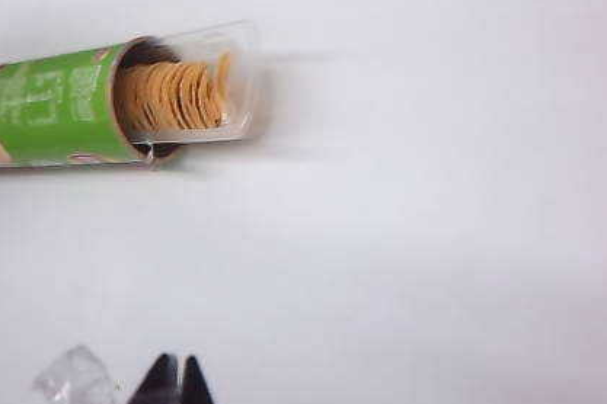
Ignoring sideways offset, the can at [34, 112] is ahead of the fingertips along the tool axis by 0.249 m.
Lining my fingers up with the can at [34, 112] takes a sideways move of 0.110 m to the left.
